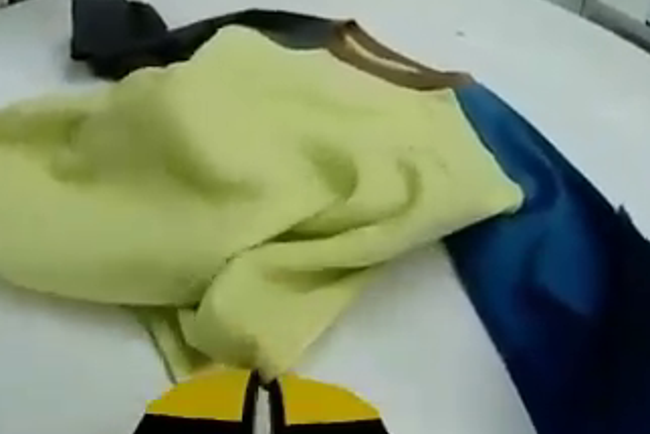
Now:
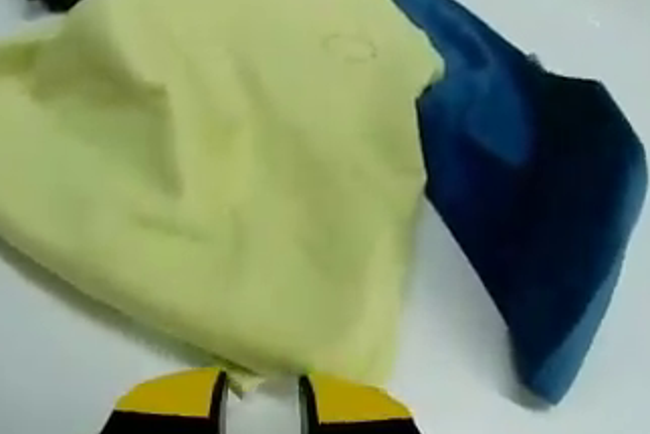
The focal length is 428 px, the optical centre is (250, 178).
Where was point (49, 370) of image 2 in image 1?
out of view
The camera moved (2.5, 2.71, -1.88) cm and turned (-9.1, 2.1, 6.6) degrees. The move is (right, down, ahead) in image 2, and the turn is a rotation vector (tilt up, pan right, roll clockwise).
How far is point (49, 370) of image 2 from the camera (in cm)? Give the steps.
Same point in image 1: out of view, so can't triangulate
Depth by eye ≈ 13.3 cm
